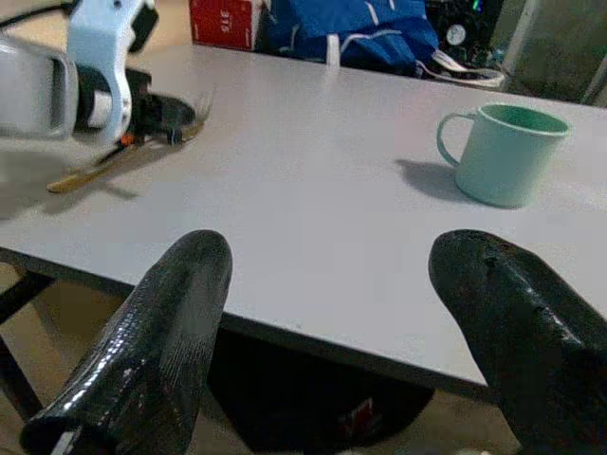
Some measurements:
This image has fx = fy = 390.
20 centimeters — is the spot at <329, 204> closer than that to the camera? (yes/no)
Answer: No
